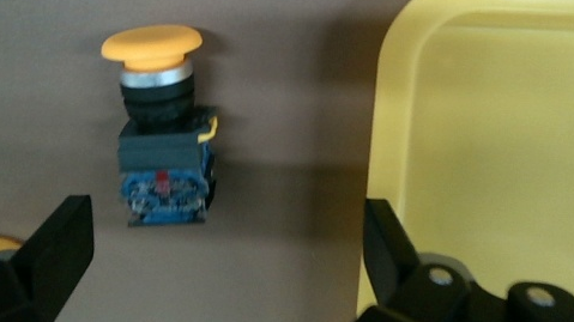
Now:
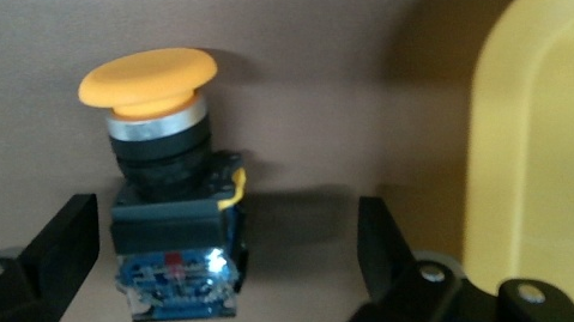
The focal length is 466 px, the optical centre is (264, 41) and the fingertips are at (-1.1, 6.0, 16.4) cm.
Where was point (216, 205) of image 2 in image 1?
[196, 138]
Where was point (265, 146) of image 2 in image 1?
[233, 104]
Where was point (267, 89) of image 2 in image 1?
[237, 63]
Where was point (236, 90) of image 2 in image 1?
[214, 61]
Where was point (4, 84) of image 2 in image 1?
[33, 45]
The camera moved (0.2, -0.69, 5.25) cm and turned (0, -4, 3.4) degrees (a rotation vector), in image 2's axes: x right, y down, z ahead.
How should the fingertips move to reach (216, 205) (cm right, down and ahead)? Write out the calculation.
In image 1: (196, 138)
Lens distortion: small
Corrected for the turn = (196, 138) rotated by (0, 4, -3.4) degrees = (235, 140)
Parallax in y = 140 - 205 = -65 px
Pixels from centre = 140 - 41 = 99 px
Depth = (focal length × move down - pixels from centre × move ahead) / parallax = (466 × (-0.69) - 99 × 5.25) / (-65) = (-321.54 - 519.75) / (-65) = -841.29 / (-65) = 12.9 cm
Right of the camera = (x - centre x) × depth / focal length = (216 - 264) × 12.9 / 466 = -1.3 cm
Down from the camera = (y - centre y) × depth / focal length = (205 - 41) × 12.9 / 466 = 4.5 cm
From the fingertips = (right, down, depth) - fingertips = (-1.3, 4.5, 12.9) - (-1.1, 6.0, 16.4) = (-0.2, -1.5, -3.5) cm
Would closing now pinch that exact spot? maybe
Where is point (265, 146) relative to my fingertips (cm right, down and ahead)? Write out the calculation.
In image 1: (233, 104)
Lens distortion: small
Corrected for the turn = (233, 104) rotated by (0, 4, -3.4) degrees = (269, 105)
Parallax in y = 105 - 146 = -41 px
Pixels from centre = 105 - 41 = 64 px
Depth = (focal length × move down - pixels from centre × move ahead) / parallax = (466 × (-0.69) - 64 × 5.25) / (-41) = (-321.54 - 336) / (-41) = -657.54 / (-41) = 16.0 cm
Right of the camera = (x - centre x) × depth / focal length = (265 - 264) × 16.0 / 466 = 0.0 cm
Down from the camera = (y - centre y) × depth / focal length = (146 - 41) × 16.0 / 466 = 3.6 cm
From the fingertips = (right, down, depth) - fingertips = (0.0, 3.6, 16.0) - (-1.1, 6.0, 16.4) = (1.1, -2.4, -0.4) cm
Would closing now pinch that exact spot? no
